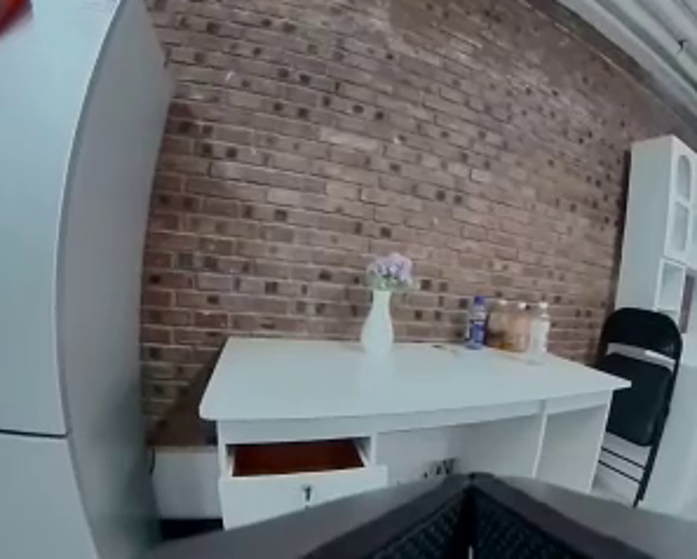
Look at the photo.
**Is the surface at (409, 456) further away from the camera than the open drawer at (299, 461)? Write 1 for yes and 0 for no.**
1

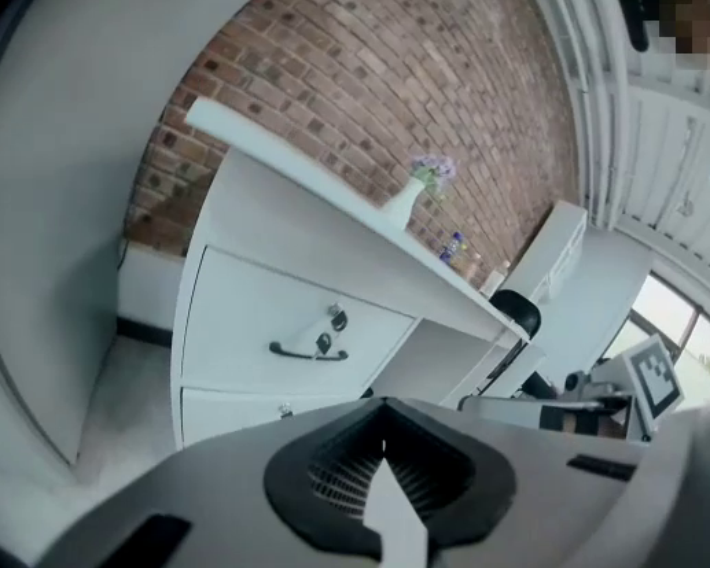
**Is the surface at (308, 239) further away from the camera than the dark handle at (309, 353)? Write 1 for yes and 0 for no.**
0

